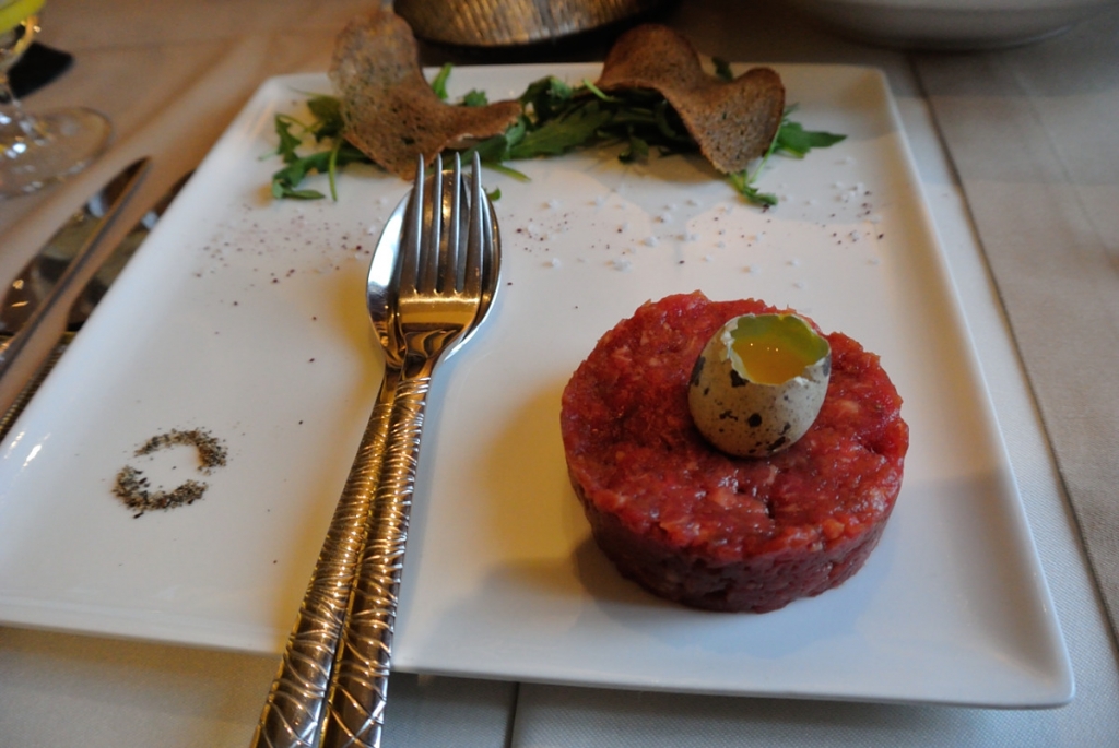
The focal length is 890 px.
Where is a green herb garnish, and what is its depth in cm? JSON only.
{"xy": [537, 135], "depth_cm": 31.9}
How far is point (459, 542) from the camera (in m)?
0.204
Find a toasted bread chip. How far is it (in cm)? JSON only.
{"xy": [402, 97], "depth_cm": 32.3}
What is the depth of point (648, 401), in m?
0.197
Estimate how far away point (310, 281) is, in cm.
28.1
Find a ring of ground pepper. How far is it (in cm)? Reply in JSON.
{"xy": [179, 495], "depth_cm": 22.1}
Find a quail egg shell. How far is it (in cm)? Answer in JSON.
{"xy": [760, 383], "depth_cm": 17.1}
